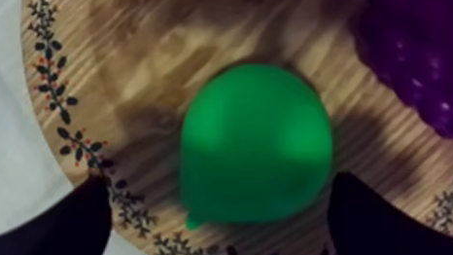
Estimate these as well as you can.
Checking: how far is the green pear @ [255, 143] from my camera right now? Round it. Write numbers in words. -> thirteen centimetres
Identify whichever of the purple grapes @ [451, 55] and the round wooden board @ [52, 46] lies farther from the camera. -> the round wooden board
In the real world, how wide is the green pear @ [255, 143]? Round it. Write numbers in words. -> six centimetres
